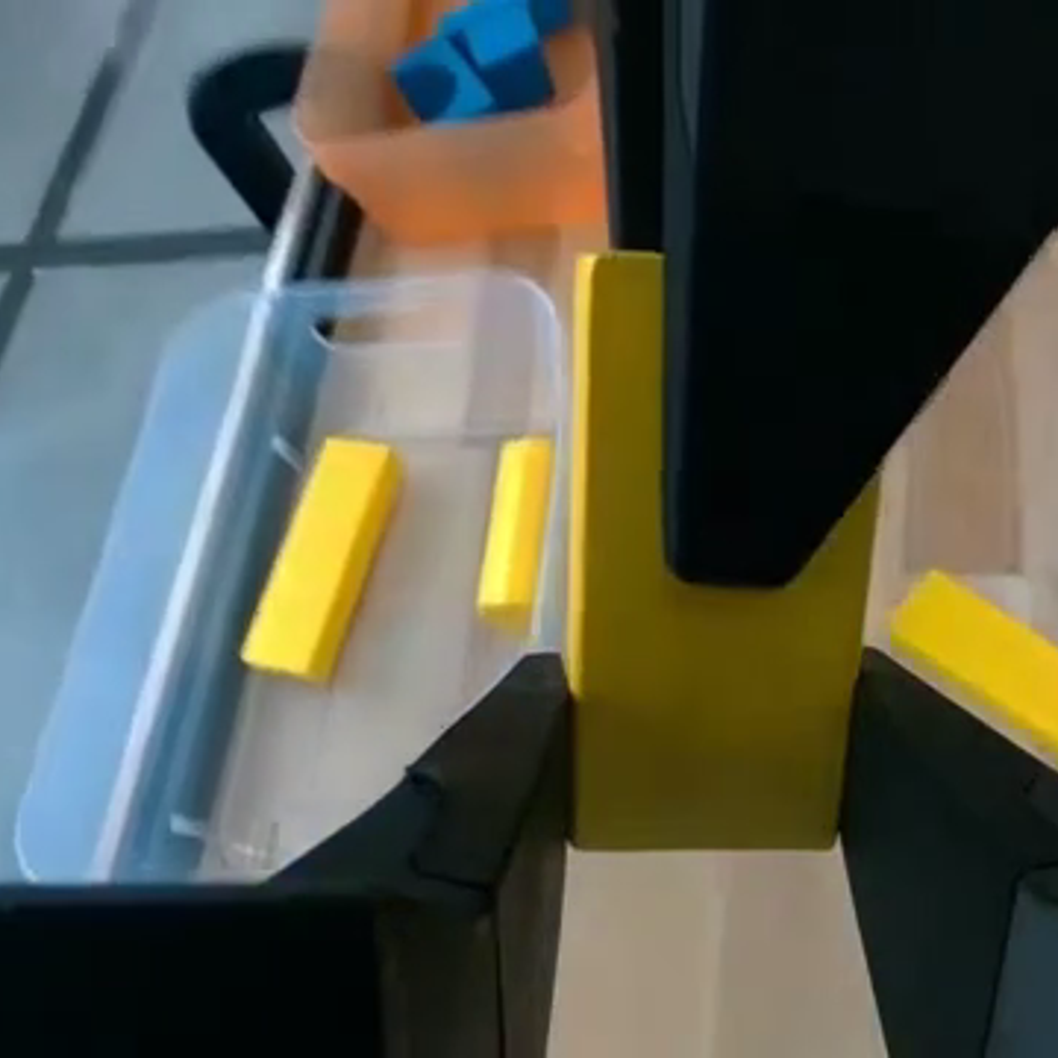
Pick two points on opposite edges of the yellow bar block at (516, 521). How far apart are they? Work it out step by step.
Real span ≈ 6.7 cm
Edge pixels: (502, 628), (528, 438)
Span in pixels = √((528 - 502)² + (628 - 438)²) = 192 px
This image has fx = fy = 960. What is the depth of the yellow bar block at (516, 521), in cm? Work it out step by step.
Distance from the camera = focal length · real span / span in pixels = 960 · 6.7 / 192 = 33.5 cm
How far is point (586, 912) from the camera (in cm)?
29.5
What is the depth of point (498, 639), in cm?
33.7
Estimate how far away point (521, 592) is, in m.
0.31
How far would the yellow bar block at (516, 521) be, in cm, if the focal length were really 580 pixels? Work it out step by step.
Distance from the camera = focal length · real span / span in pixels = 580 · 6.7 / 192 = 20.2 cm
